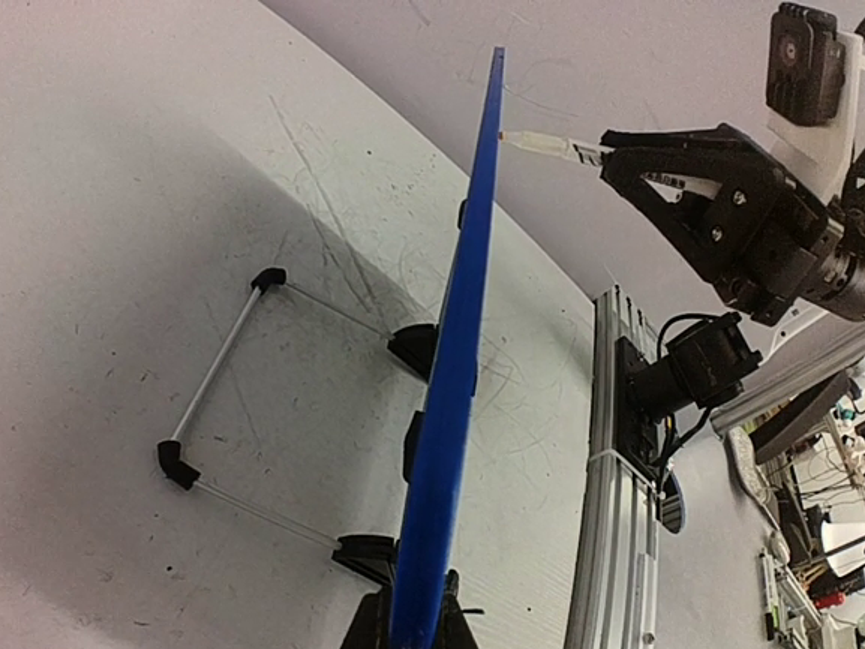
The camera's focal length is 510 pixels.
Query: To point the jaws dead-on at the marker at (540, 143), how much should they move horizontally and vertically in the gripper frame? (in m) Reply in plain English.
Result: The alignment correction needed for the marker at (540, 143) in the end effector's frame is 0.055 m right and 0.080 m up.
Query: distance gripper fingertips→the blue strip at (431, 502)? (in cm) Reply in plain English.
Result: The blue strip at (431, 502) lies roughly 4.6 cm from the fingertips.
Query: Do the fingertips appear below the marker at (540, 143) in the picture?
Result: Yes.
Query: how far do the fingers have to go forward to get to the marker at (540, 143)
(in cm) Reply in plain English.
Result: Counting only the direction the gripper points, the marker at (540, 143) is ahead of the jaw tips by 16.4 cm.
